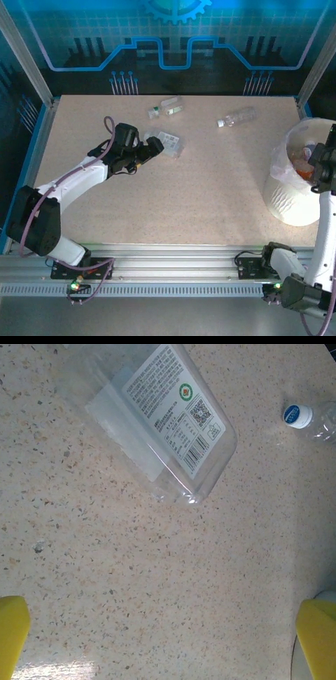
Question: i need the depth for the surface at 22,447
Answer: 181 mm.

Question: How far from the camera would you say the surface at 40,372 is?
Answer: 187 mm.

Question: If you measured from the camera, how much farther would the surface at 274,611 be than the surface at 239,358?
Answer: 75 mm.

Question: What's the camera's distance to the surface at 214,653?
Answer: 319 mm.

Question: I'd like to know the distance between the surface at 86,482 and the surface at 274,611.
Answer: 336 mm.

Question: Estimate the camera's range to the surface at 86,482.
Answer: 212 mm.

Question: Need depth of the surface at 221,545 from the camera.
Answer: 319 mm.

